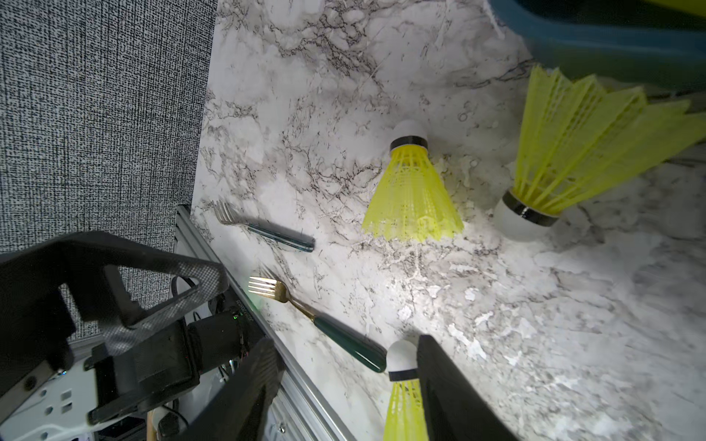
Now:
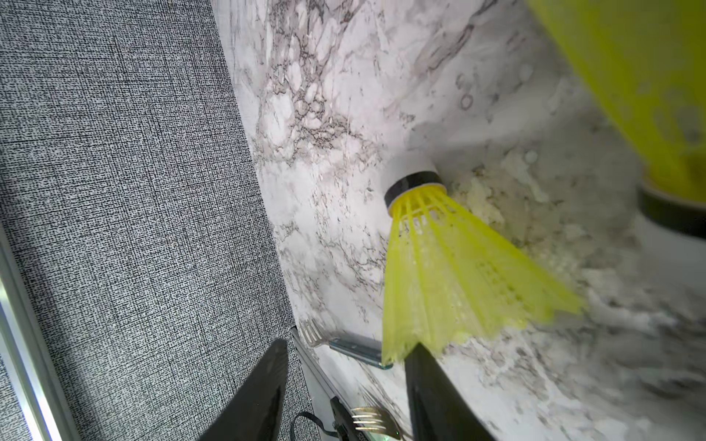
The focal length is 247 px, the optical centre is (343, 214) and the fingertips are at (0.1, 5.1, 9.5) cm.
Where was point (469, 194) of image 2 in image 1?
[434, 165]
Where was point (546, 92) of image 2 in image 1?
[496, 139]
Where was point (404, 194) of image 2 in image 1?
[407, 145]
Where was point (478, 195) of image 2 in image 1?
[439, 169]
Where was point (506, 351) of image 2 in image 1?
[404, 252]
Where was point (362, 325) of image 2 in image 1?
[294, 220]
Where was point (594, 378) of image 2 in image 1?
[439, 268]
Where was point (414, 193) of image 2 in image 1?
[414, 148]
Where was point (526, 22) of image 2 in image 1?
[511, 102]
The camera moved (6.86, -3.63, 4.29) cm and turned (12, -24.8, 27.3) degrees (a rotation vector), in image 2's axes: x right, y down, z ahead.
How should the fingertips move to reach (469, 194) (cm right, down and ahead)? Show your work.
In image 1: (434, 165)
Lens distortion: small
With the camera's turn undone = (434, 165) rotated by (-12, 24.8, -27.3) degrees = (544, 136)
Disparity in x = 544 - 469 = 75 px
Pixels from centre = 544 - 343 = 201 px
Depth = (focal length × move right - pixels from centre × move ahead) / disparity = (247 × 6.86 - 201 × 4.29) / 75 = (1694.42 - 862.29) / 75 = 832.13 / 75 = 11.1 cm
Right of the camera = (x - centre x) × depth / focal length = (469 - 343) × 11.1 / 247 = 5.7 cm
Down from the camera = (y - centre y) × depth / focal length = (194 - 214) × 11.1 / 247 = -0.9 cm
Offset = (right, down, depth) - fingertips = (5.7, -0.9, 11.1) - (0.1, 5.1, 9.5) = (5.6, -6.0, 1.6) cm
Between the fingers? no
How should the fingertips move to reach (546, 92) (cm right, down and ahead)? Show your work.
In image 1: (496, 139)
Lens distortion: small, but non-square pixels can throw off triangulation
Depth by eye ≈ 7.5 cm
Right of the camera ≈ 6.2 cm
Down from the camera ≈ -3.5 cm
Offset = (right, down, depth) - fingertips = (6.2, -3.5, 7.5) - (0.1, 5.1, 9.5) = (6.1, -8.6, -2.0) cm
Between the fingers? no
